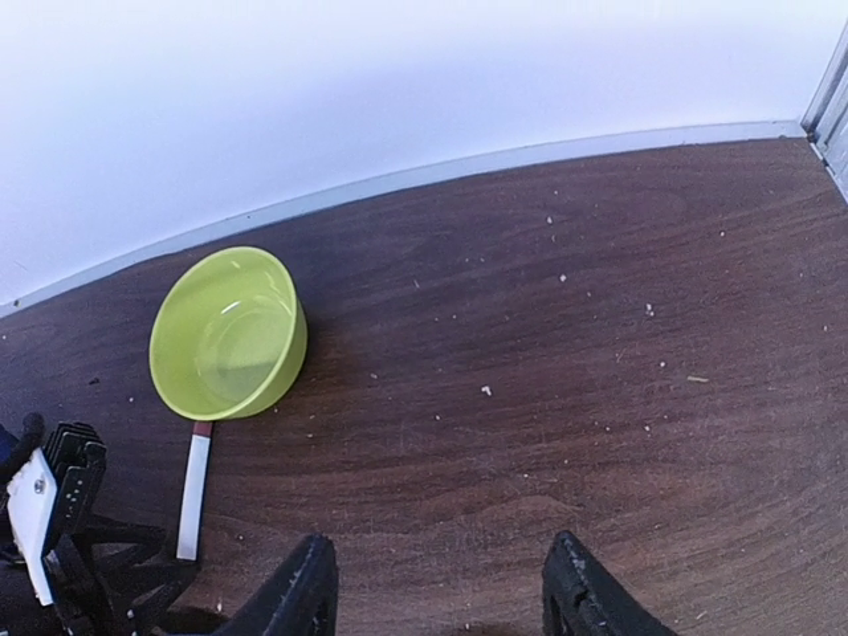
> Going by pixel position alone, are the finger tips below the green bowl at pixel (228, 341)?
yes
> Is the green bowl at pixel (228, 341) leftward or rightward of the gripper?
left
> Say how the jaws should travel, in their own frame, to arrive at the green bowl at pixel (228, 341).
left 144 mm, down 47 mm, forward 199 mm
